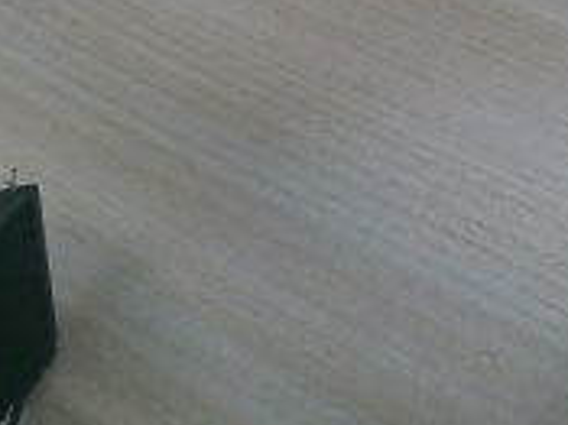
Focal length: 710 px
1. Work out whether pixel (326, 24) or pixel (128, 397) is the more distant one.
Pixel (326, 24)
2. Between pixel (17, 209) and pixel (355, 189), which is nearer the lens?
Pixel (17, 209)
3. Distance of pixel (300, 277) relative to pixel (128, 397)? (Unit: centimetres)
2.8 cm
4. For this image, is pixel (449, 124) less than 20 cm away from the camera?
Yes
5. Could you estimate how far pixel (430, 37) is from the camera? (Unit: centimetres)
11.8 cm
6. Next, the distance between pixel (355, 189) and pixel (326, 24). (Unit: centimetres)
3.2 cm
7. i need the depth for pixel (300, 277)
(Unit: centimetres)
10.2 cm
